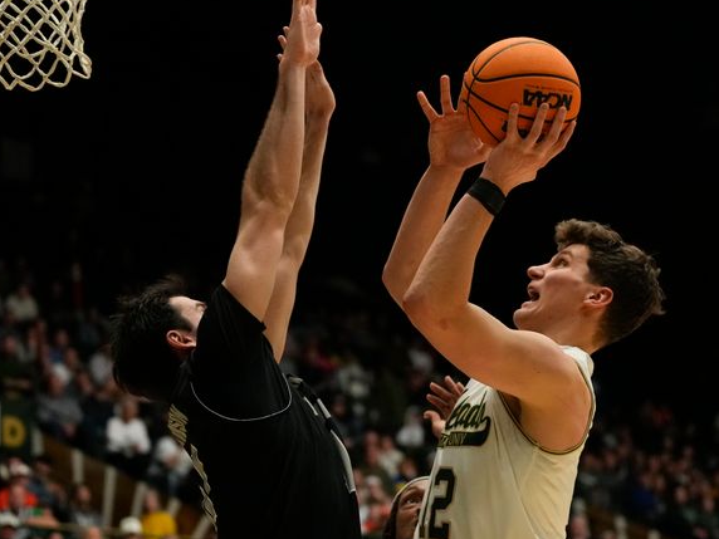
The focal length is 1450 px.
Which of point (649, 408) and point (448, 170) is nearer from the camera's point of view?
point (448, 170)

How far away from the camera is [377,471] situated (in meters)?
13.5

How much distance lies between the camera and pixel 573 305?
364 centimetres

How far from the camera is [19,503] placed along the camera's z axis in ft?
34.5

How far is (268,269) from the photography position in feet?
11.2

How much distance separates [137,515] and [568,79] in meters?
9.61

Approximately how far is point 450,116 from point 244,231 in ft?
2.37

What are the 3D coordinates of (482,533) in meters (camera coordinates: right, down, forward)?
(0.29, 0.62, 3.40)

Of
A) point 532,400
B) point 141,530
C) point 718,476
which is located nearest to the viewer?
point 532,400

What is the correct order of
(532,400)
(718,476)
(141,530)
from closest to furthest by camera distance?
(532,400) < (141,530) < (718,476)

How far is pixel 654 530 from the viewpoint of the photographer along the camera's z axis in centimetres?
1628

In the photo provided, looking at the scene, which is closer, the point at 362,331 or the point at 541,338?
the point at 541,338

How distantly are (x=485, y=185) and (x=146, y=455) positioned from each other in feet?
32.2

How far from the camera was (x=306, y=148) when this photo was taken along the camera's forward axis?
4.09 metres

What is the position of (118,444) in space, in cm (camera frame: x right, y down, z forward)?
(-210, 152, 1275)

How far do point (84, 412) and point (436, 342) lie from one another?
1010 centimetres

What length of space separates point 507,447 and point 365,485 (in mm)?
9367

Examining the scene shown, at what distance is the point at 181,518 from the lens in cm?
1280

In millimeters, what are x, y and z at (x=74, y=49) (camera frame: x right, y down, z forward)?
(-901, -697, 4630)

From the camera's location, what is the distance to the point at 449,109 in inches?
152

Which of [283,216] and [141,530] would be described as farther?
[141,530]

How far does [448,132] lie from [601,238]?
19.8 inches

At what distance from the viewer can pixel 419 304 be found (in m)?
3.29
